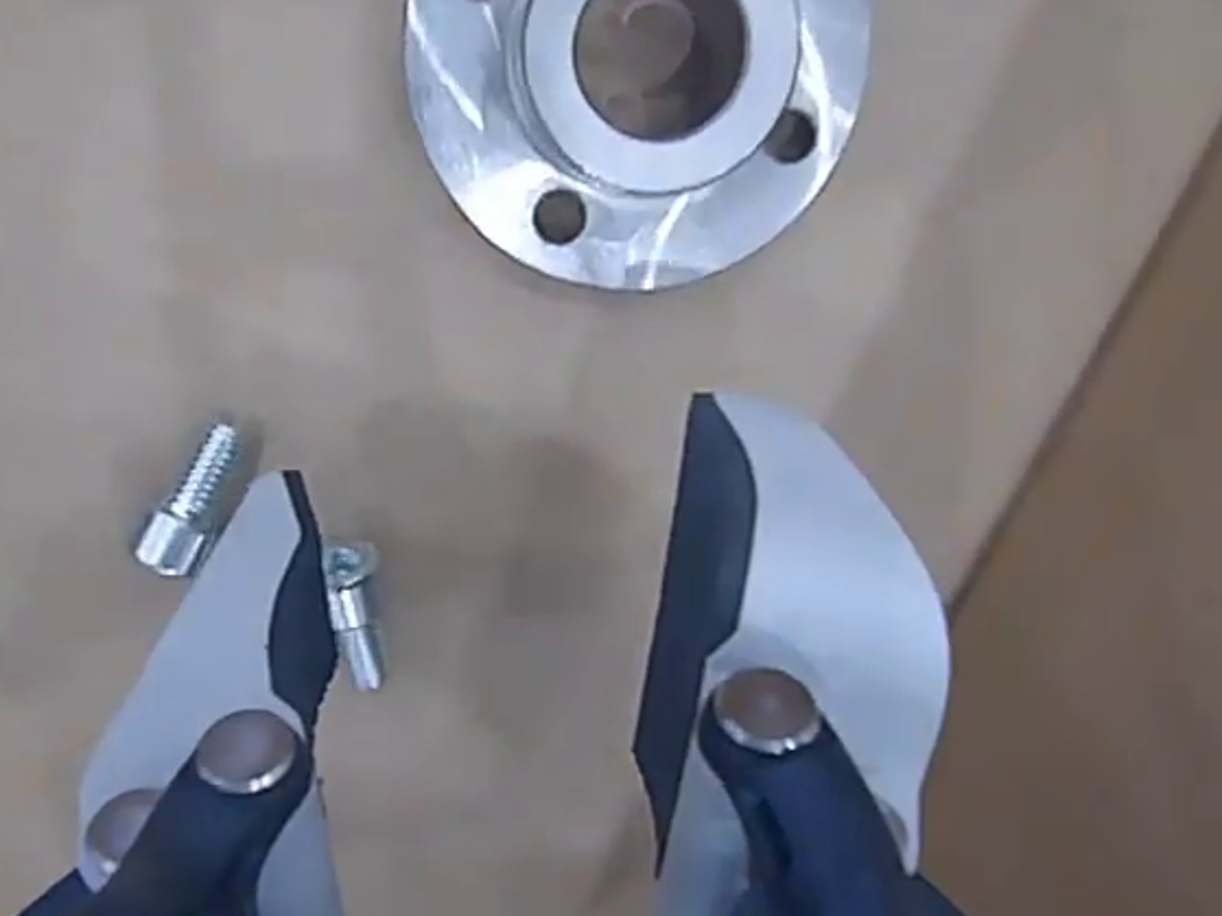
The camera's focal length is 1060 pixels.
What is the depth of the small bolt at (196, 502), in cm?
14.4
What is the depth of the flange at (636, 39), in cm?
12.9
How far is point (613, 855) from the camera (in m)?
0.172
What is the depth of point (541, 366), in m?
0.144
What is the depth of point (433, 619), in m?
0.157
